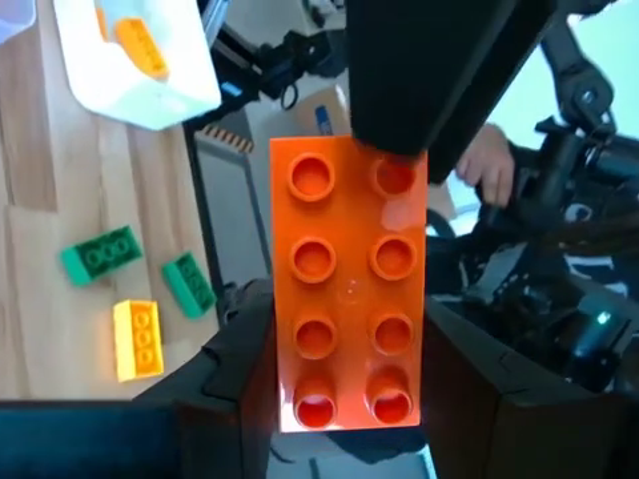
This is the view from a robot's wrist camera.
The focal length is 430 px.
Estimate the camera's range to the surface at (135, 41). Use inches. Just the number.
18.7
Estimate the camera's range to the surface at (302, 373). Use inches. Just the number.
3.6
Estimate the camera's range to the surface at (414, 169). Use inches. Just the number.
3.4
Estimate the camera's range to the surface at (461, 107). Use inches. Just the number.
4.5
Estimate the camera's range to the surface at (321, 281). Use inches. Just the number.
3.4
